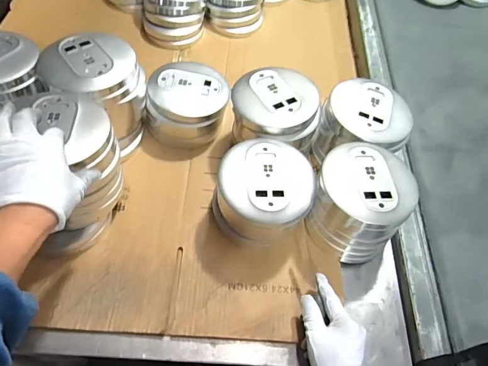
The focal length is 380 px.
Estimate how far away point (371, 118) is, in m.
0.580
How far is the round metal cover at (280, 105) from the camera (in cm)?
59.6
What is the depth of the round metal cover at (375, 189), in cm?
50.7
